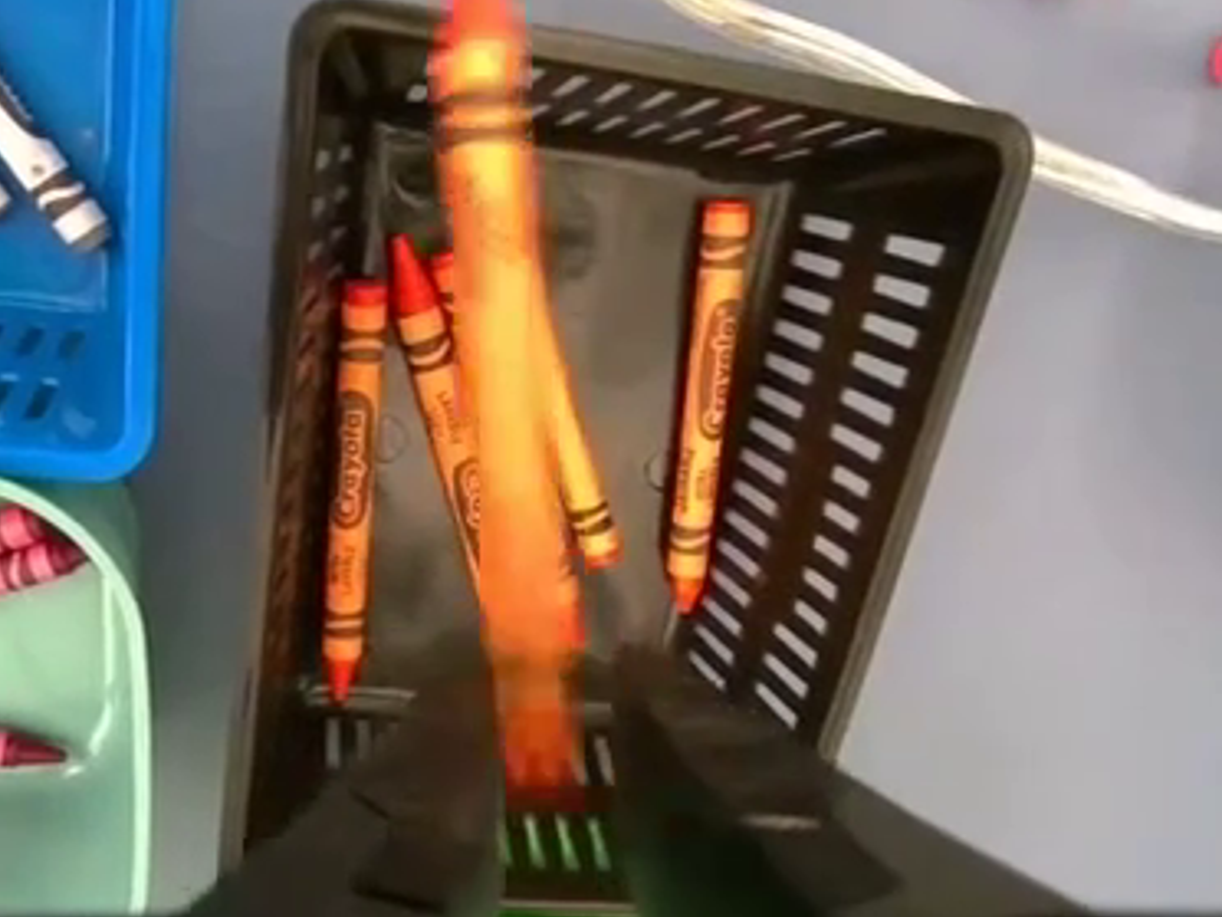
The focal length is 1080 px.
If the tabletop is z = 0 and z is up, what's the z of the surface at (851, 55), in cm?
0.0
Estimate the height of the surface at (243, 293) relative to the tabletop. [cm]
0.0
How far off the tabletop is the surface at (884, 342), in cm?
3.9
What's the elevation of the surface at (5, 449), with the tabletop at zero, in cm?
5.9
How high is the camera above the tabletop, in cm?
21.4
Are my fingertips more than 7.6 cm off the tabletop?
Yes.
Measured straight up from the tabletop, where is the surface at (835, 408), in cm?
3.1
